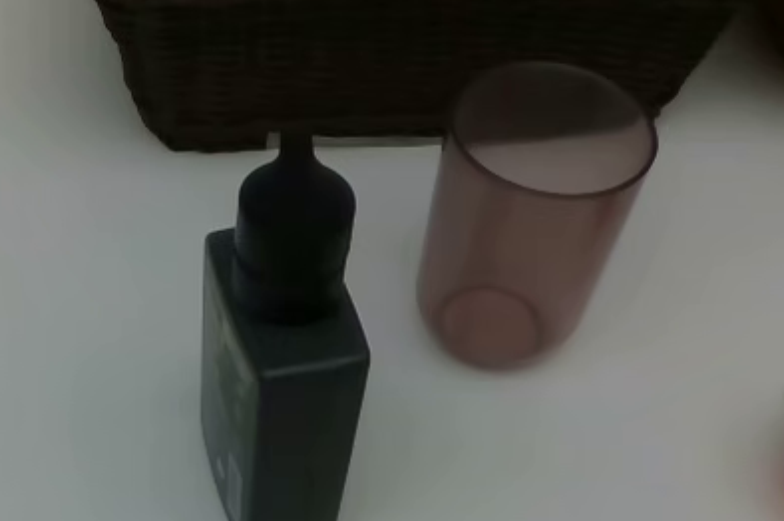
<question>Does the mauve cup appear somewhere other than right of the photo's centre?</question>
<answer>no</answer>
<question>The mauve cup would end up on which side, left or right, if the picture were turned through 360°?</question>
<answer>right</answer>
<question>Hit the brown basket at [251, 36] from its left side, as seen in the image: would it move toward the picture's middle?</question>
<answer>yes</answer>
